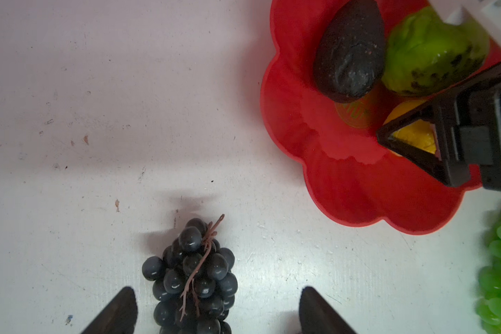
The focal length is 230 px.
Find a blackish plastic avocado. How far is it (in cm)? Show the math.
Position in the image: (349, 46)
Endpoints: (320, 41), (384, 57)
Span in pixels = √((384 - 320)² + (57 - 41)²) = 66 px
Physical span ≈ 5.5 cm
Distance = focal length × physical span / span in pixels = 230 × 5.5 / 66 = 19.2 cm
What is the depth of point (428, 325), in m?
0.267
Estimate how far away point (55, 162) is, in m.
0.214
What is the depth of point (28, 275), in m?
0.212
